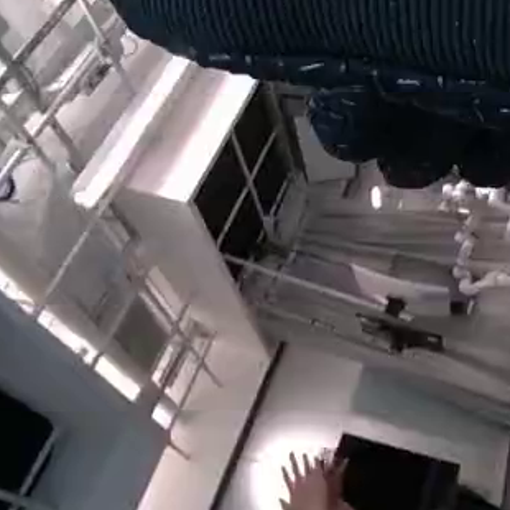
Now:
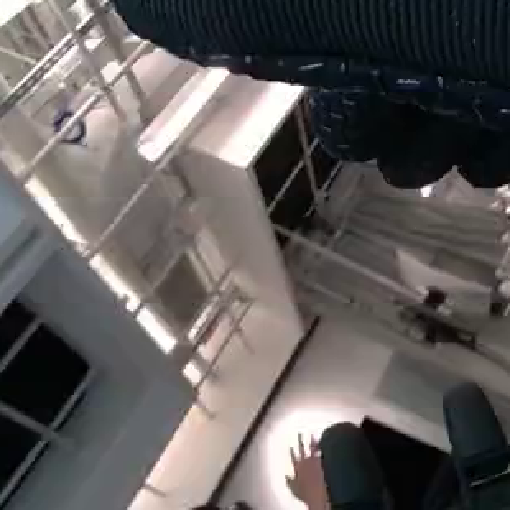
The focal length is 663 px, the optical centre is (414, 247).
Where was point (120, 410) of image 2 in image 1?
[91, 464]
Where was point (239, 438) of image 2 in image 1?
[219, 475]
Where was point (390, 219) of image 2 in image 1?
[342, 234]
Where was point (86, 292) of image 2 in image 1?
[38, 349]
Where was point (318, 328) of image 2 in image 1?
[284, 352]
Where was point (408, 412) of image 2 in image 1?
[385, 422]
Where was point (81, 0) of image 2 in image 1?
out of view
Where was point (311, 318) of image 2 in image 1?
[276, 343]
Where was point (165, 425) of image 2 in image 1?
[139, 472]
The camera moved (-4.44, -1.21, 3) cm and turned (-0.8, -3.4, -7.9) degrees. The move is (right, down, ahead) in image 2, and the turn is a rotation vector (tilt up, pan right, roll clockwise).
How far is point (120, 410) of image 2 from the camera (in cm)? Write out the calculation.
Match in image 1: (91, 464)
Lens distortion: small
Corrected for the turn = (91, 464) rotated by (0.8, 3.4, 7.9) degrees = (114, 406)
Disparity in x = 114 - 120 = -6 px, too small to triangulate
Depth by eye: about 324.1 cm
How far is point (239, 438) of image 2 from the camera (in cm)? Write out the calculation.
Match in image 1: (219, 475)
Lens distortion: small
Corrected for the turn = (219, 475) rotated by (0.8, 3.4, 7.9) degrees = (234, 435)
Disparity in x = 234 - 239 = -5 px, too small to triangulate
Depth by eye: about 445.9 cm
